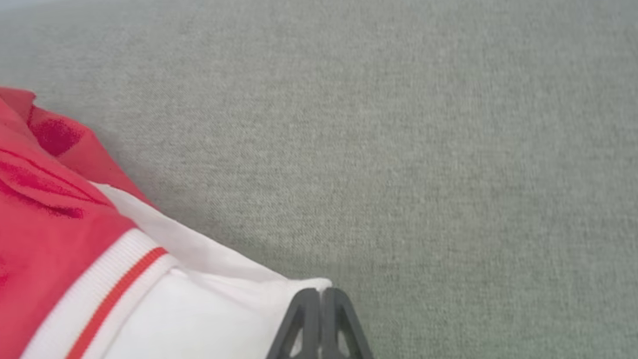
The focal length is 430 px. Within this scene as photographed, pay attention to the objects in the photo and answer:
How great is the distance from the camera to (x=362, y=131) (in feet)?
0.682

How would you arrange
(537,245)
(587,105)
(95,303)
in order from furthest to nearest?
(587,105) > (537,245) > (95,303)

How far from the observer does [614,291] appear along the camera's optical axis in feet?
0.516

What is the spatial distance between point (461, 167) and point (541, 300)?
64 millimetres

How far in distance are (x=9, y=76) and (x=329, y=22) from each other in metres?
0.197

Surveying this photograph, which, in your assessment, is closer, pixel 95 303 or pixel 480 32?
pixel 95 303

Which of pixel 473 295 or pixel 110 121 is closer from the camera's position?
pixel 473 295

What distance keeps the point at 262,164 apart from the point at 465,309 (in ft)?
0.356

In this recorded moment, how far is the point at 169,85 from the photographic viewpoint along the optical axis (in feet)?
0.787

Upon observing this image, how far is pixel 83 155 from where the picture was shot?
0.195 meters

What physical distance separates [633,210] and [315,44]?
17.1cm

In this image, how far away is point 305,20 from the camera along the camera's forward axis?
0.257 m

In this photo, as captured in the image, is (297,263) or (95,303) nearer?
(95,303)

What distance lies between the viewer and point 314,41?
0.809 feet

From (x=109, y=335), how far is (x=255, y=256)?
0.063 metres

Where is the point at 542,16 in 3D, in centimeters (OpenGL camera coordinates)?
(11.9, 8.6, -23.9)

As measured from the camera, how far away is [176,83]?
0.785 ft

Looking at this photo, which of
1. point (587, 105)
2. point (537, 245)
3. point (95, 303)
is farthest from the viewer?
point (587, 105)

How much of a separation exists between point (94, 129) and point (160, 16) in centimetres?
9.4

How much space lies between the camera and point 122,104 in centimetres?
23.5

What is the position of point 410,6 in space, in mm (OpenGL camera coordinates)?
(52, 97, -254)

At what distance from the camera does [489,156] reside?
19.4 centimetres

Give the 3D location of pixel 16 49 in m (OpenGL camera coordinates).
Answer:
(-0.196, 0.084, -0.282)
